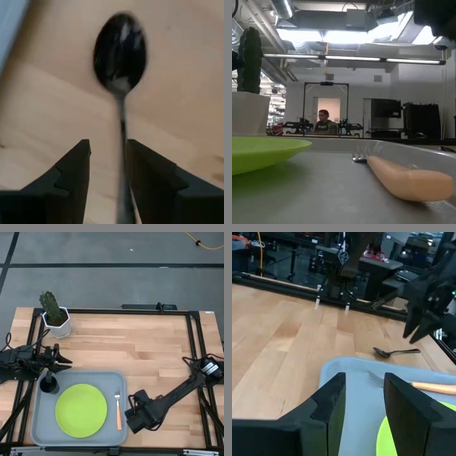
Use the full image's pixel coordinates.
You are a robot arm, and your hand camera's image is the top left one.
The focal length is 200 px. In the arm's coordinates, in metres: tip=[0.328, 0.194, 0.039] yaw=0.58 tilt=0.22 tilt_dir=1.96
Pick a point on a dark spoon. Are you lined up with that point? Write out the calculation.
Dark spoon: pixel (119, 53)
Spot straight below the gripper: (103, 127)
Error right in the picture ≈ 0.010 m
Error up in the picture ≈ 0.054 m
Picture right, in the arm's axes = (cos(yaw), sin(yaw)) = (cos(0.58), sin(0.58)) = (0.836, 0.548)
Picture up, in the arm's axes = (-sin(yaw), cos(yaw)) = (-0.548, 0.836)
Move = error right × picture right + error up × picture up = 0.010 × (0.836, 0.548) + 0.054 × (-0.548, 0.836) = (-0.021, 0.051) m
Goal = tip + move = (0.328, 0.194) + (-0.021, 0.051) = (0.307, 0.245) m
Length of the move = √((-0.021)² + 0.051²) = 0.055 m
Lined up (within 0.02 m)? 0.055 ≥ 0.02, so no
